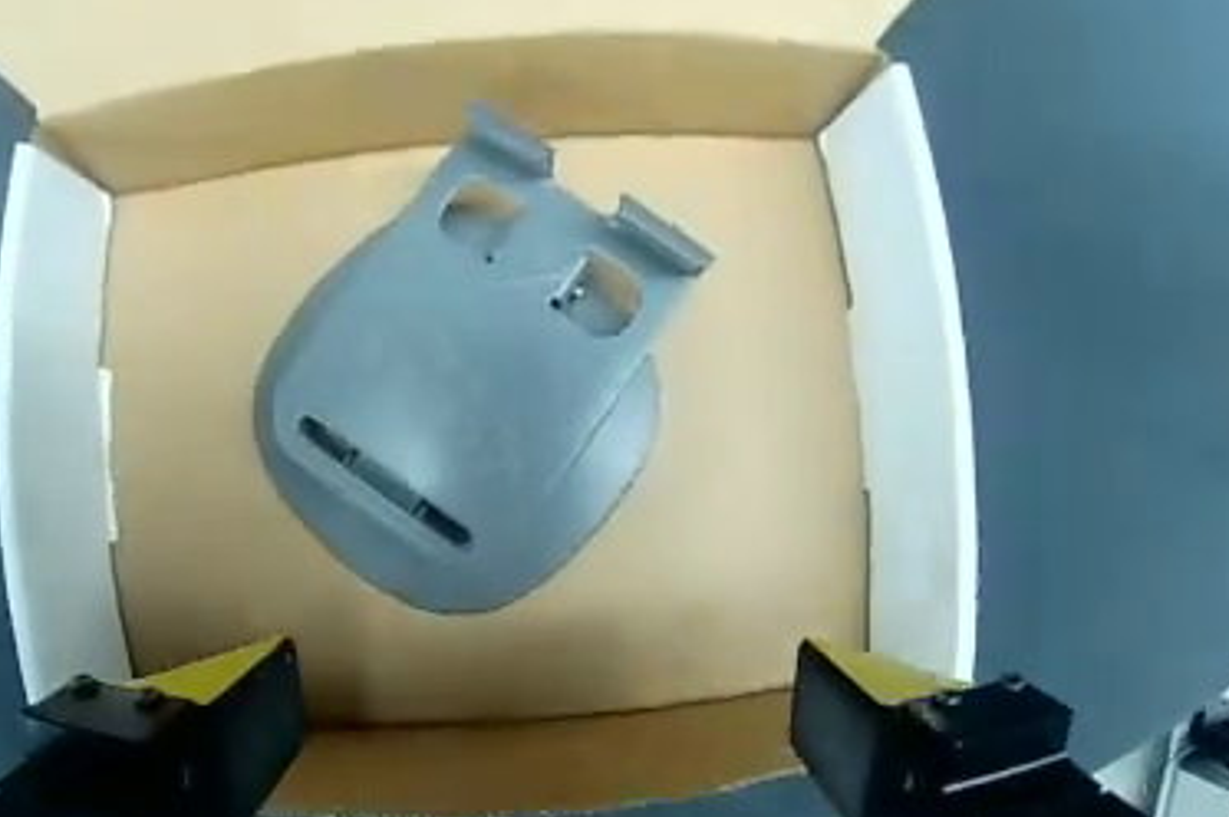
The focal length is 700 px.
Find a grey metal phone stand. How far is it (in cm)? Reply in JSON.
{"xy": [459, 390], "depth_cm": 14.6}
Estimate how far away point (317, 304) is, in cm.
15.4
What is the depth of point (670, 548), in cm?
15.9
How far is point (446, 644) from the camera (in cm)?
15.6
